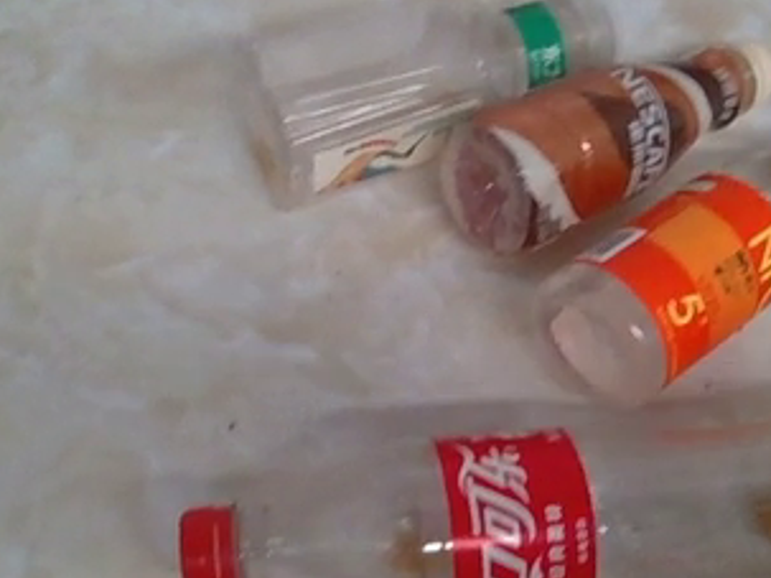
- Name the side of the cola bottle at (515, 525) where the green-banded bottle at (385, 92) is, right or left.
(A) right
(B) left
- B
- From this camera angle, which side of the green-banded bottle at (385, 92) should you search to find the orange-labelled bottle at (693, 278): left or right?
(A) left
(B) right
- B
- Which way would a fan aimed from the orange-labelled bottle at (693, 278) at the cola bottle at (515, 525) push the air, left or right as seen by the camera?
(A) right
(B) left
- B
